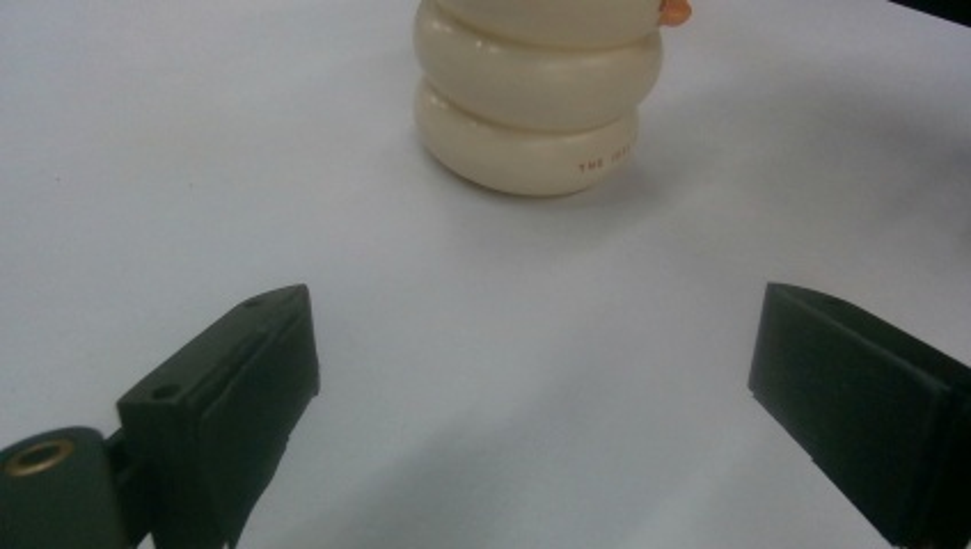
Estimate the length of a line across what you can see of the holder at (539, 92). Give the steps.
Real span: about 9.2 cm
Edge pixels: (417, 98), (644, 98)
Span in the image = 644 - 417 = 227 px
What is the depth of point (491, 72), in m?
0.17
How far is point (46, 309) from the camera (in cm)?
15.6
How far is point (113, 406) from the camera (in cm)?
13.8
